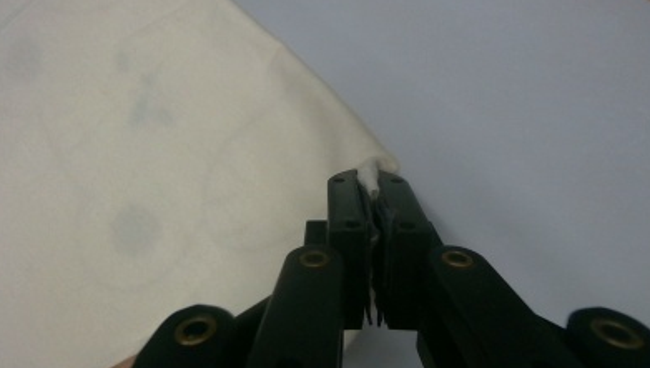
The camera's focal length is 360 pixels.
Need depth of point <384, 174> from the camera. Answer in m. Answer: 0.11
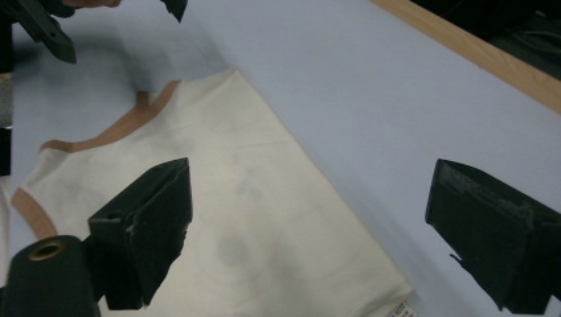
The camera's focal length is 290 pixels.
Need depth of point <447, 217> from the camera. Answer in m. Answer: 0.08
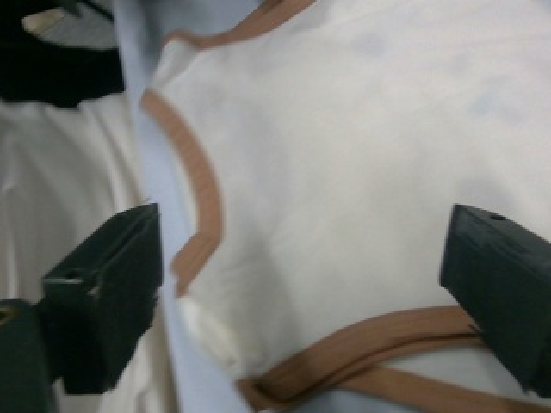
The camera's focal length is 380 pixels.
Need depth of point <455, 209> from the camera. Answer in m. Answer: 0.09
